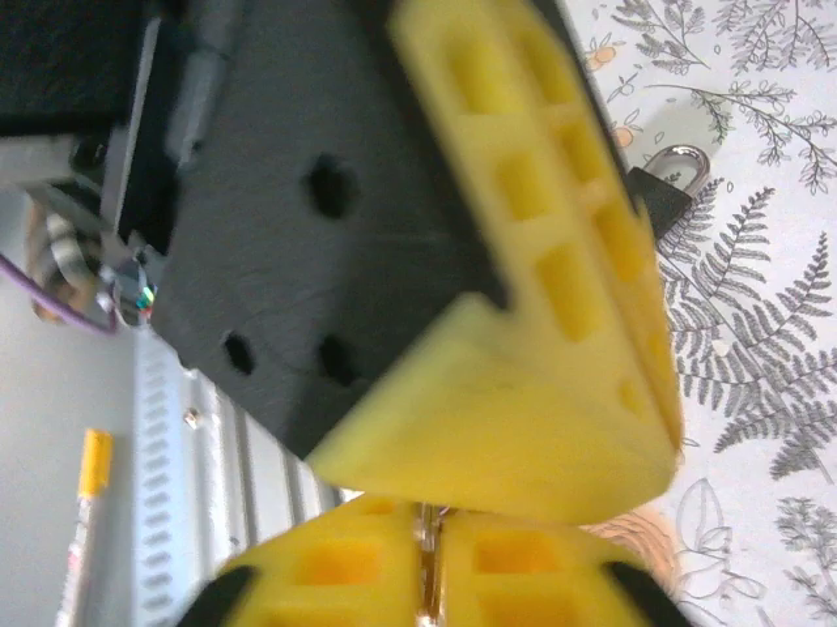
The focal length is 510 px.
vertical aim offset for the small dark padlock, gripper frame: 22 mm up
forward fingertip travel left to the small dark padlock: 150 mm
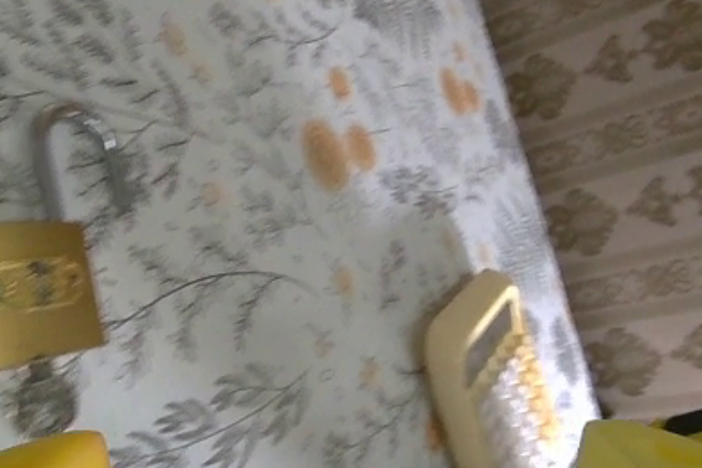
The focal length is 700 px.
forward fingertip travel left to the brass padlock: 86 mm
